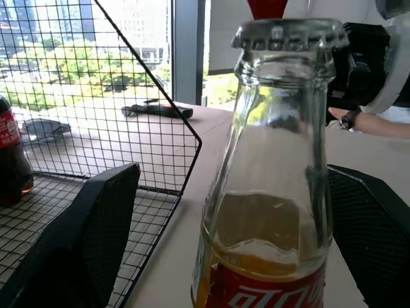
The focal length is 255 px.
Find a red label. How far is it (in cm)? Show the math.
Location: (263, 292)
Edges: (209, 285), (324, 285)
Size in the image = 324 - 209 = 115 px
True size ~ 4.0 cm
Distance = focal length * true size / size in the image = 255 * 4.0 / 115 = 8.9 cm
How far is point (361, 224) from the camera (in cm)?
7.0
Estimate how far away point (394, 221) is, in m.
0.06
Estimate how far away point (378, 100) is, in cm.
17.2
